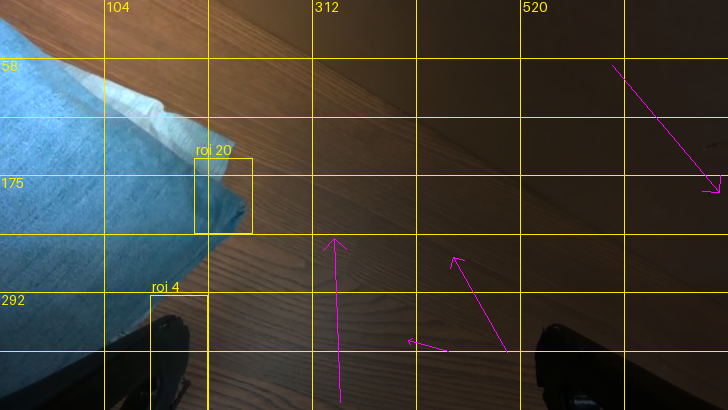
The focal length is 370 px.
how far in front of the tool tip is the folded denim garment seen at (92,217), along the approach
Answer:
171 mm.
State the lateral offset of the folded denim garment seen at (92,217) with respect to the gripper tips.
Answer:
203 mm to the left.
